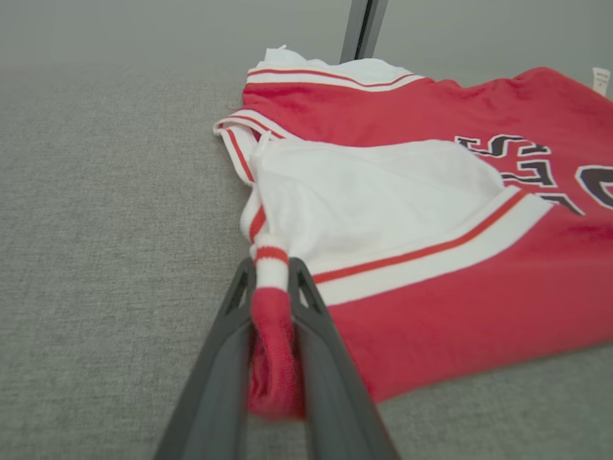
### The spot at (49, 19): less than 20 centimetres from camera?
no

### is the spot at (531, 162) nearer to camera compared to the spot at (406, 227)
no

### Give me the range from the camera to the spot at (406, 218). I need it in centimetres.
15.6 centimetres

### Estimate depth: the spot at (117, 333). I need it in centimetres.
10.9 centimetres

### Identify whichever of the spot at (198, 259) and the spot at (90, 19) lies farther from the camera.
the spot at (90, 19)

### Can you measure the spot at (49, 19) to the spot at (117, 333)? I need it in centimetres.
67.5 centimetres

